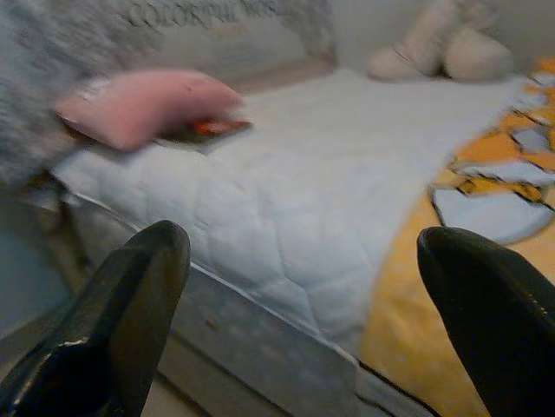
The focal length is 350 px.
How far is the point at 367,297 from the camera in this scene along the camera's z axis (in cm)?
38.6

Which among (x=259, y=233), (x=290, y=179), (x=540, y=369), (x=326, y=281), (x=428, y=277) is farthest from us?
(x=290, y=179)

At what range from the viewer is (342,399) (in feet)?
1.28

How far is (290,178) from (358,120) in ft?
1.17

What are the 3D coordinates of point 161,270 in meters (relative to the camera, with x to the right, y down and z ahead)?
(-0.026, 0.015, 0.081)

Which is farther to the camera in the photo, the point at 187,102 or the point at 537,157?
the point at 187,102

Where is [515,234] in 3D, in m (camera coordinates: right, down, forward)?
(0.277, 0.033, 0.404)

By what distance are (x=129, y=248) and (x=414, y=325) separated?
0.34 m

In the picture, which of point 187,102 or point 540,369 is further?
point 187,102

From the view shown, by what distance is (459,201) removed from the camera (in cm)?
48.2

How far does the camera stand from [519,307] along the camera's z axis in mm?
65

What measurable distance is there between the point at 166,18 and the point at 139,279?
3.779ft

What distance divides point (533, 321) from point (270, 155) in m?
0.64

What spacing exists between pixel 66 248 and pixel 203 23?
0.78 meters

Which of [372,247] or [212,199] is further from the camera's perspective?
[212,199]

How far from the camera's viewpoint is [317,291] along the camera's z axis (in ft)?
1.34

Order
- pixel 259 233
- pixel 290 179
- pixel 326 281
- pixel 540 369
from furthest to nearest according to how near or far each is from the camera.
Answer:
pixel 290 179 > pixel 259 233 > pixel 326 281 > pixel 540 369

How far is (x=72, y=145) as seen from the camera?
830 millimetres

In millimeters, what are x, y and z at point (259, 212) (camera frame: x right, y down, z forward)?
(-23, 10, 516)

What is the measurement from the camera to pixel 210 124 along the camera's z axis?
872mm

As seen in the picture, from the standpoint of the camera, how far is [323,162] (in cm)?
64.2

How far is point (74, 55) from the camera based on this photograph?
0.87 metres

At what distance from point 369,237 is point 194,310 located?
28.1 cm
